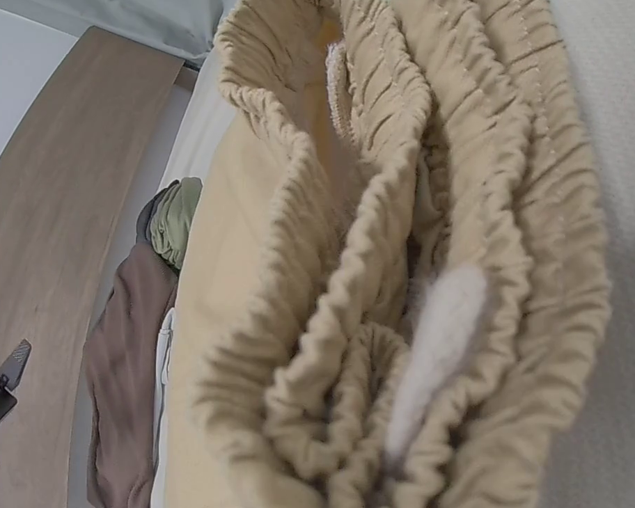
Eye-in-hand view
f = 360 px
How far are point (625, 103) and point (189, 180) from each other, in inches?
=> 19.7
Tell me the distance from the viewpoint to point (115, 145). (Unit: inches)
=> 40.2
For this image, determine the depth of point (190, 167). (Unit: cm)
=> 59.9
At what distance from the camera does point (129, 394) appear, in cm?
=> 39.1
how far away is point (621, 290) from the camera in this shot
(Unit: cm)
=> 5.7
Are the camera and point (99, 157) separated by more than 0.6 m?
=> Yes.
